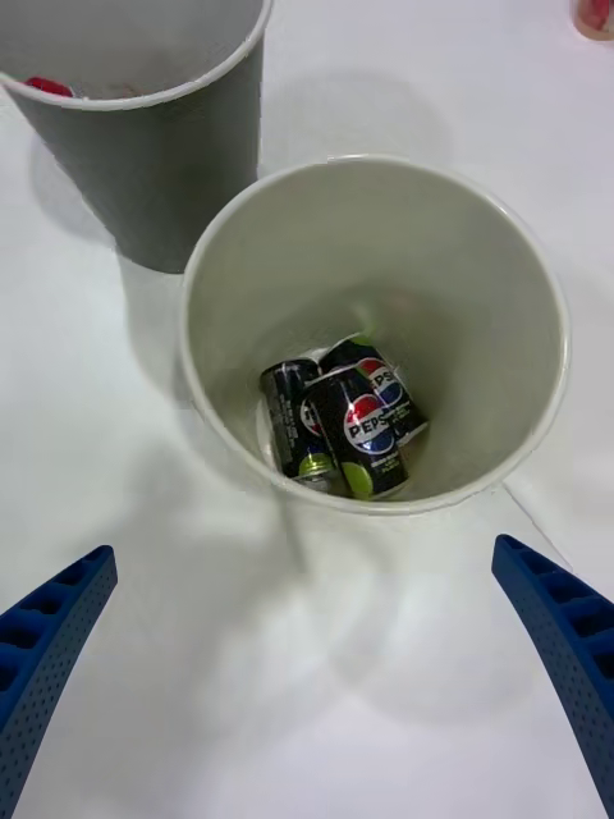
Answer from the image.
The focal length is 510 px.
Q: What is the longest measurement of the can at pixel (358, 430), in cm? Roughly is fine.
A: 10 cm.
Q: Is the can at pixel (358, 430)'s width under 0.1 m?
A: Yes.
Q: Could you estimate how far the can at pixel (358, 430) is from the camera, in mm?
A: 384 mm.
